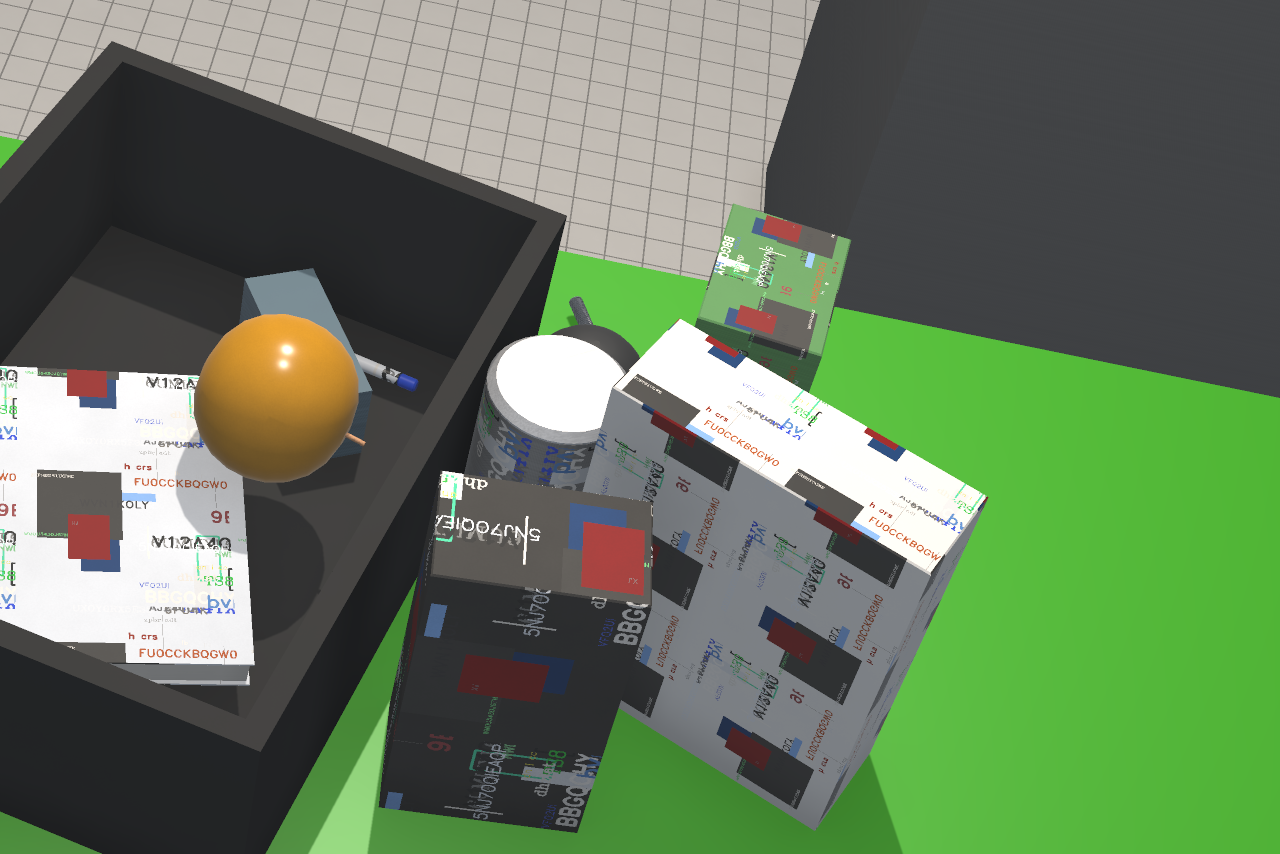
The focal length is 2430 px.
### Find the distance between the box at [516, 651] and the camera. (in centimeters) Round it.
105 centimetres

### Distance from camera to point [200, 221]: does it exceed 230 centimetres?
no

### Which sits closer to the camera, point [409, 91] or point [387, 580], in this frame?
point [387, 580]

